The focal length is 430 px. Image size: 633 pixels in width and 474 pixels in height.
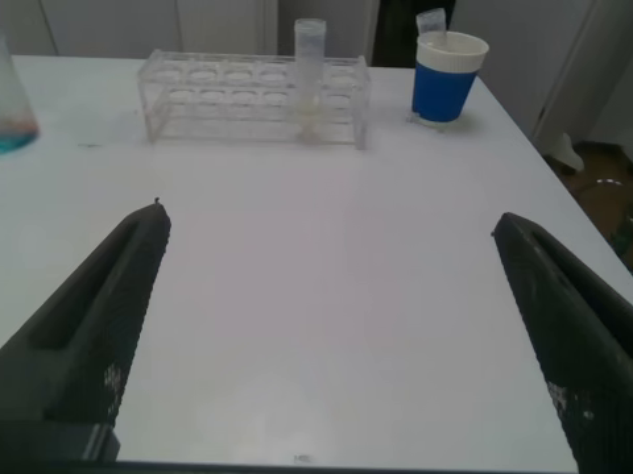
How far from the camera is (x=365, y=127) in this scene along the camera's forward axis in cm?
47.0

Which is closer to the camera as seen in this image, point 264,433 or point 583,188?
point 264,433

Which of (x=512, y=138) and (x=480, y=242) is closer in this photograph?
(x=480, y=242)

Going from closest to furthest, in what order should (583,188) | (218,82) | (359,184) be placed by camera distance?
(359,184) < (218,82) < (583,188)

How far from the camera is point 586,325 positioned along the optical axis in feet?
0.280

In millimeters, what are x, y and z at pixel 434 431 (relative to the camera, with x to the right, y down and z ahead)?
(68, 113, 248)

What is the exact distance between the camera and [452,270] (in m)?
0.344

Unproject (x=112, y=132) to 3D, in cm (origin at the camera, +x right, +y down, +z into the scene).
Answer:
(-23.2, -11.9, 47.6)

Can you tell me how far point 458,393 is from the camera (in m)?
0.267

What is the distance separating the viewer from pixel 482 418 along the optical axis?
256mm

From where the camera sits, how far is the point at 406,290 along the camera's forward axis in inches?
12.86

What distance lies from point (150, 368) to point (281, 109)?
0.315 m

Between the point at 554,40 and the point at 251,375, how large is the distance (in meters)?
1.604

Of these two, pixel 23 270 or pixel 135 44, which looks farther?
pixel 135 44

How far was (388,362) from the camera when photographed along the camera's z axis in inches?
11.00

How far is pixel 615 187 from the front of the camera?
1715mm

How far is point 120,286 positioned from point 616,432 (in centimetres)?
9.6

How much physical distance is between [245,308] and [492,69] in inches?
60.62

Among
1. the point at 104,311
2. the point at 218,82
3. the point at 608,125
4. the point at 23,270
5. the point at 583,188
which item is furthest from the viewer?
the point at 608,125

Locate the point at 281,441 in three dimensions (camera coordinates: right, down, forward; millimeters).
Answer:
(-20, 115, 237)

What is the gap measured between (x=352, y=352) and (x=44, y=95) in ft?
1.727

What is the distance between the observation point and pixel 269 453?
9.13 inches

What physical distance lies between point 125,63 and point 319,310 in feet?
1.728
